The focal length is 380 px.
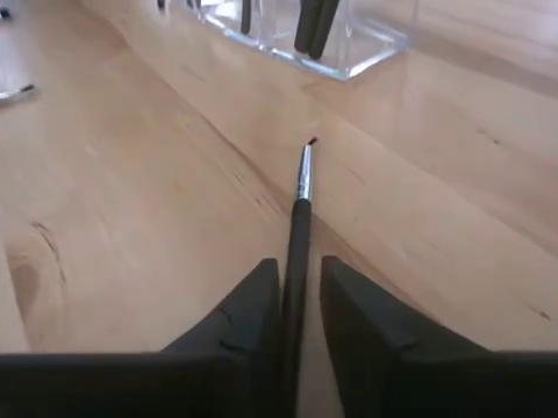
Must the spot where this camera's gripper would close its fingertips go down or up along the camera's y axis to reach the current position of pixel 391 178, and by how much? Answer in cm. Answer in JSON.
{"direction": "up", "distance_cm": 2.9}

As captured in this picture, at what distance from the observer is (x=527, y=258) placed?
104mm

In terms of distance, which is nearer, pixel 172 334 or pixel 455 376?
pixel 455 376

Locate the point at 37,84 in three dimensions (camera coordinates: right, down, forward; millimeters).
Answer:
(-109, -56, 165)

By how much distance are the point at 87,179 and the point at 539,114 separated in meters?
0.165

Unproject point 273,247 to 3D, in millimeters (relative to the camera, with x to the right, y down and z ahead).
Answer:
(-2, 11, 105)

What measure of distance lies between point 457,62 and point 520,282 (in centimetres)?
10.7

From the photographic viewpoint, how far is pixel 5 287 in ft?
0.327

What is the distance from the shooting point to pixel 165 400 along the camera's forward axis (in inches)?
1.38

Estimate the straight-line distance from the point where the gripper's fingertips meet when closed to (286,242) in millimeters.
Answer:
11

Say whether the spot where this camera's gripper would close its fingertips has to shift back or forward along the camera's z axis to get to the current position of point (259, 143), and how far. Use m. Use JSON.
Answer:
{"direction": "forward", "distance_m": 0.024}

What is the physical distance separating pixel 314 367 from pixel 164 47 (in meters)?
0.164

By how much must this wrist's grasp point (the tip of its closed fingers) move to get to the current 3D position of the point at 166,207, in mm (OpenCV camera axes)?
(-42, -20, 6)

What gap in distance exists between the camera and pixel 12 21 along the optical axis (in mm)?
213

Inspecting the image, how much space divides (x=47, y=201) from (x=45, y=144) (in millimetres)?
31

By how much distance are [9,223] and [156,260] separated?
0.170 ft

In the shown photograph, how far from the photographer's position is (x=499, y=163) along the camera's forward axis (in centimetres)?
12.7

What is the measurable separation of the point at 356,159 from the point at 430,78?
6.0cm

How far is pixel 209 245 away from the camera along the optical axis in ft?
0.348

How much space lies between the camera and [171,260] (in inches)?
4.07

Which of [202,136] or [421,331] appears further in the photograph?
[202,136]

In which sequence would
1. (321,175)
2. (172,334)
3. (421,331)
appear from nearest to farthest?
1. (421,331)
2. (172,334)
3. (321,175)

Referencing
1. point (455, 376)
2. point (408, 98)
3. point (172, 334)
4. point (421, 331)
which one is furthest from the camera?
point (408, 98)

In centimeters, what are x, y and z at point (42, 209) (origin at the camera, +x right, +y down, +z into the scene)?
(-7.5, 0.0, 11.7)

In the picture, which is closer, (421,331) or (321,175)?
(421,331)

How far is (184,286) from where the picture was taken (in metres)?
0.099

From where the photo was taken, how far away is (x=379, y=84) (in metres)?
0.154
